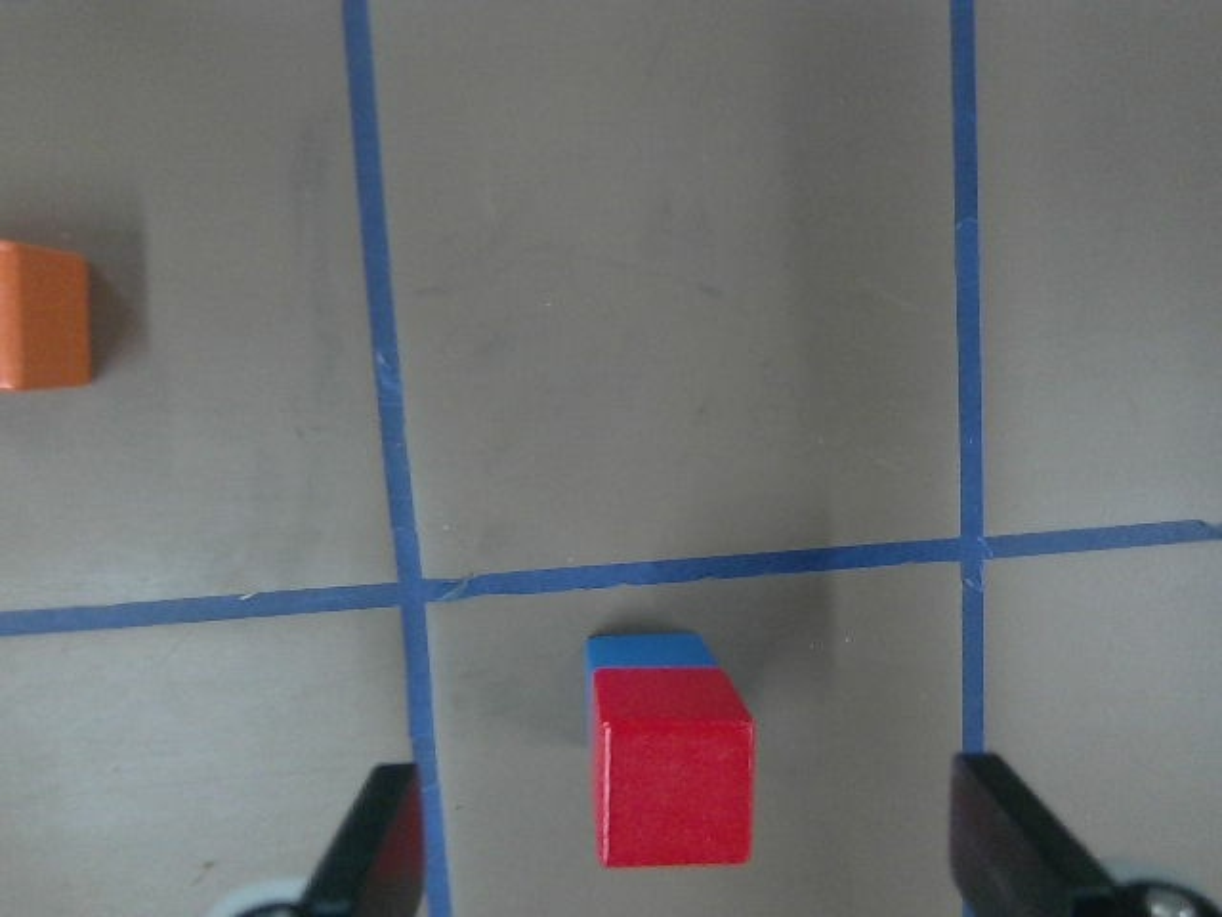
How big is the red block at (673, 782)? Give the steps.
Real span ≈ 6.7 cm
Edge pixels: (673, 669), (673, 864)
Apparent span = 864 - 669 = 195 px
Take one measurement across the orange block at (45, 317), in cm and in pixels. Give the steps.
Real span ≈ 4.8 cm
Edge pixels: (45, 249), (45, 386)
Apparent span = 386 - 249 = 137 px
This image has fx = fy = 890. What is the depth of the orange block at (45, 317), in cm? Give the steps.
Distance from the camera = focal length · real span / apparent span = 890 · 4.8 / 137 = 31.2 cm
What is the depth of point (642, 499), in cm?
36.6
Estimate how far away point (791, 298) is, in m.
0.36
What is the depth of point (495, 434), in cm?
35.7
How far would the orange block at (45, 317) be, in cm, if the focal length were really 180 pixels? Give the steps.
Distance from the camera = focal length · real span / apparent span = 180 · 4.8 / 137 = 6.3 cm
